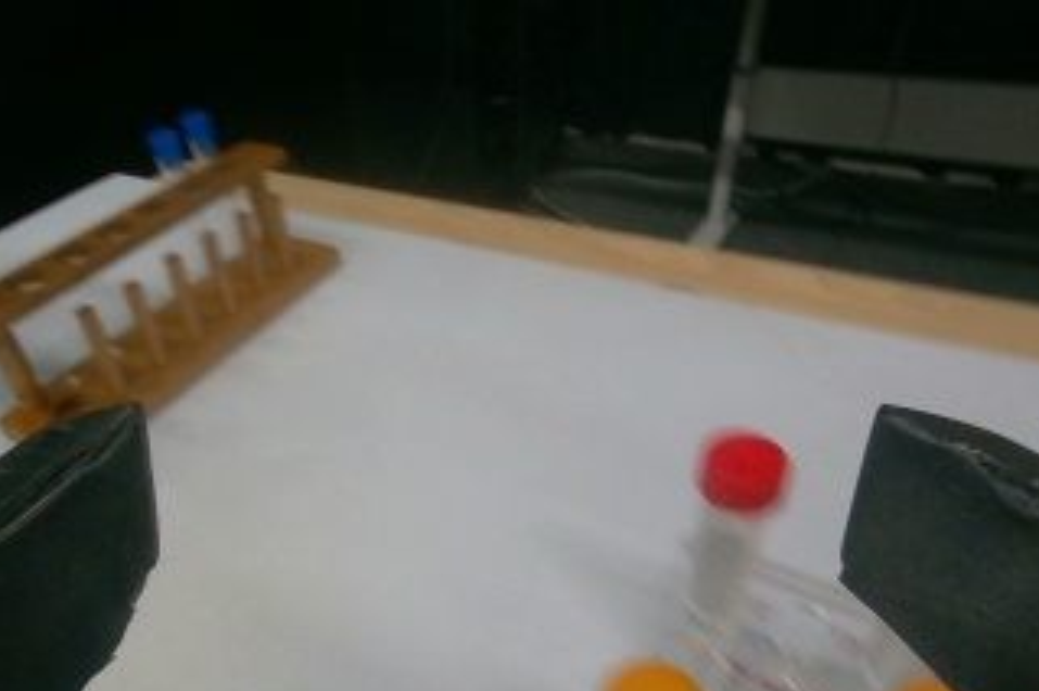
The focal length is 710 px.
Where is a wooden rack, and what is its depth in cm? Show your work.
Position in the image: (141, 366)
Edge pixels: (9, 383), (286, 223)
Apparent span = √((286 - 9)² + (383 - 223)²) = 320 px
Actual span ≈ 19.2 cm
Distance = focal length · actual span / apparent span = 710 · 19.2 / 320 = 42.6 cm
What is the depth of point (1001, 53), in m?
1.445
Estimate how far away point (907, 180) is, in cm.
187.1
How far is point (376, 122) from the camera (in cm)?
167.9
